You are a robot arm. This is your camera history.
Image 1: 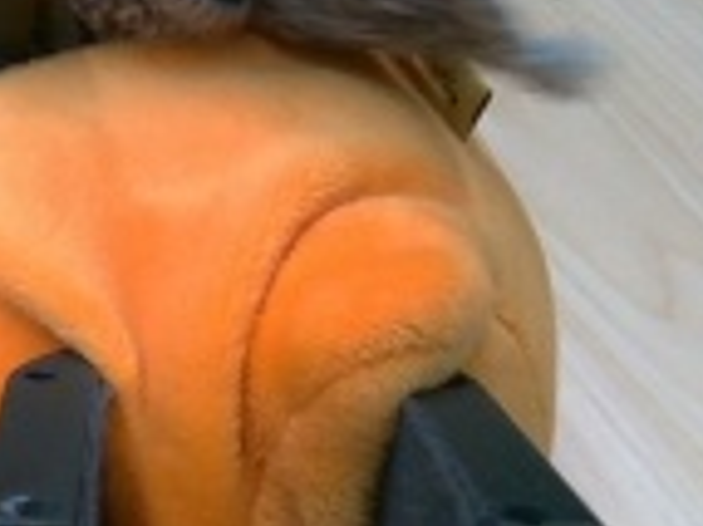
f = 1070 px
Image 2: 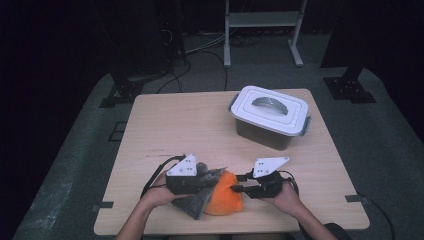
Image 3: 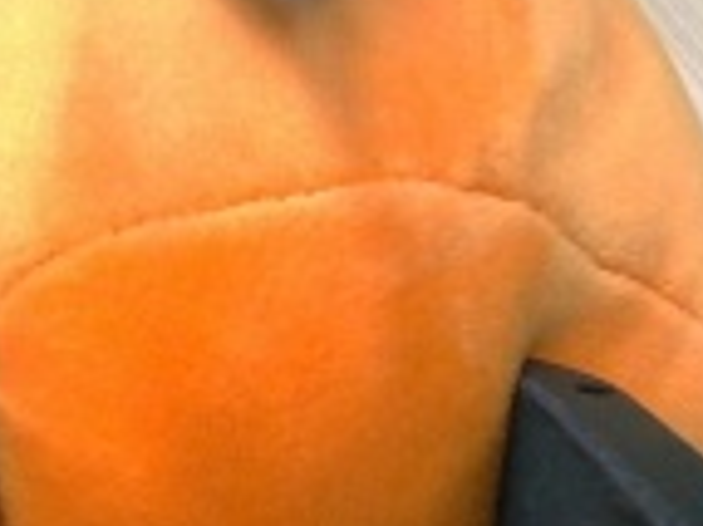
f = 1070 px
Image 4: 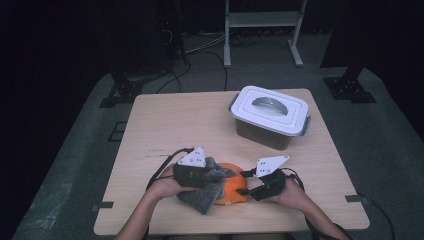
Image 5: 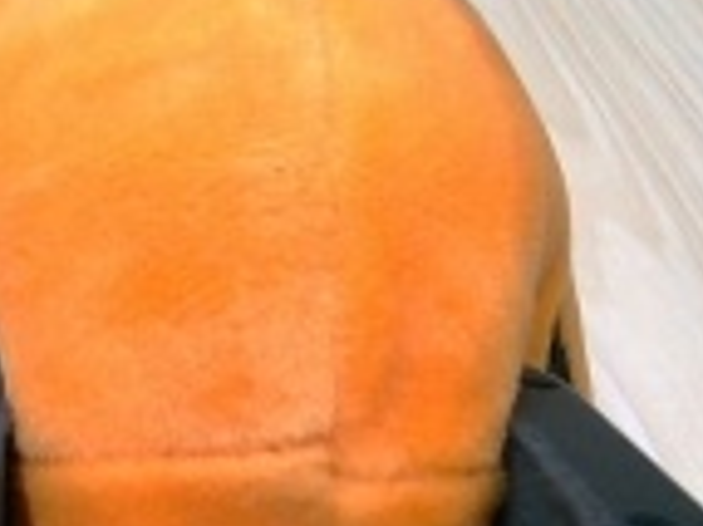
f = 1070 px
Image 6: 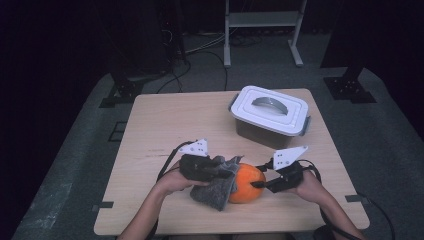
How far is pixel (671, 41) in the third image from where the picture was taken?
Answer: Somewhere near 27.5 cm.
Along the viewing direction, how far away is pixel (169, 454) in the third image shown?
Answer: Around 8.1 cm.
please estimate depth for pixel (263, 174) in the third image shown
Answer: 8.2 cm from the camera.
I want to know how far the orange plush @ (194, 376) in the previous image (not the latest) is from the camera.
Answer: The orange plush @ (194, 376) in the previous image (not the latest) sits about 7.9 cm away.
